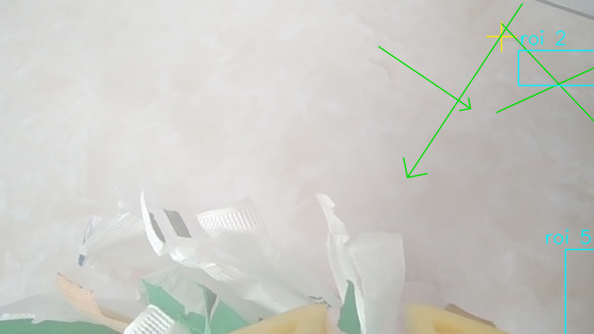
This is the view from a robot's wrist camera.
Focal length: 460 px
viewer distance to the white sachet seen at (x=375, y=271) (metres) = 0.11
